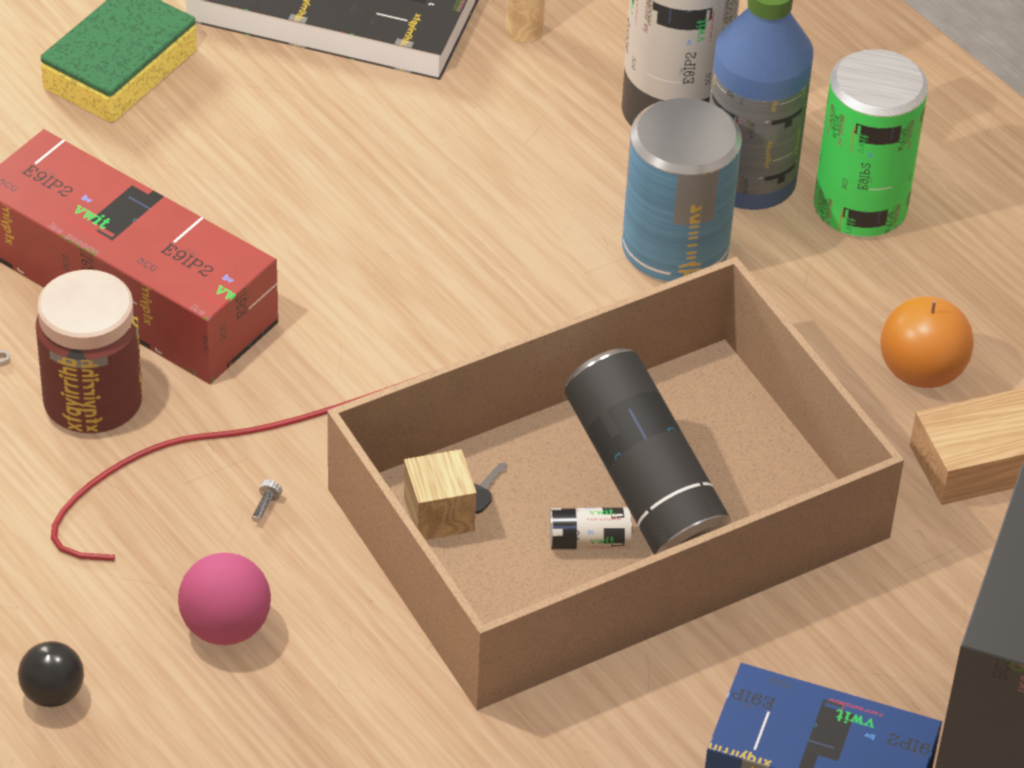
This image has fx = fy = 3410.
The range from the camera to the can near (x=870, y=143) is 2.29 meters.
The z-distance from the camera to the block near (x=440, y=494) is 2.13 meters.
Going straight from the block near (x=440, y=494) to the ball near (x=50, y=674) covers 0.27 meters.
